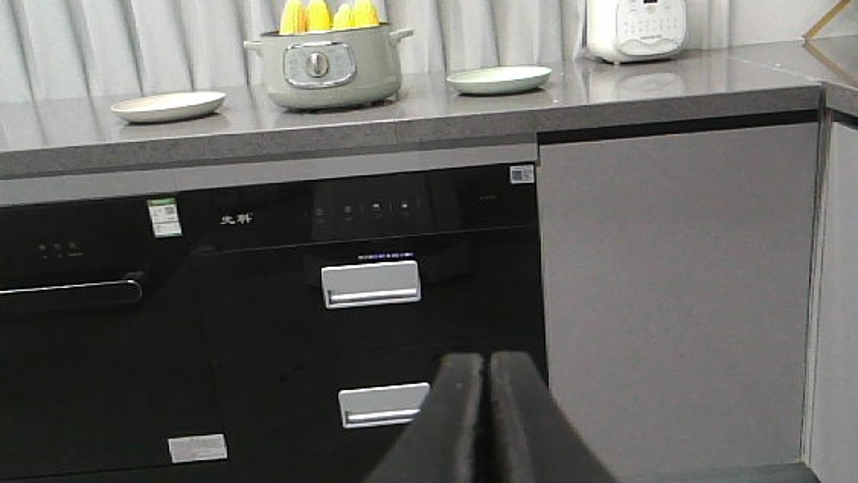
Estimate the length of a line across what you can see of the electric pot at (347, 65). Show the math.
Physical size ≈ 23.3 cm
Opposite edges: (265, 72), (398, 62)
Size in pixels = √((398 - 265)² + (72 - 62)²) = 133 px
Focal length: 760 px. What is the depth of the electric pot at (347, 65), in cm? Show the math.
Distance from the camera = focal length × physical size / size in pixels = 760 × 23.3 / 133 = 133.1 cm
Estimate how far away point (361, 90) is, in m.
1.310
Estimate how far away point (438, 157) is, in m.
1.242
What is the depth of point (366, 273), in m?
1.305
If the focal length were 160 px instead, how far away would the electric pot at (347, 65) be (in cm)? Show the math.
Distance from the camera = focal length × physical size / size in pixels = 160 × 23.3 / 133 = 28.0 cm
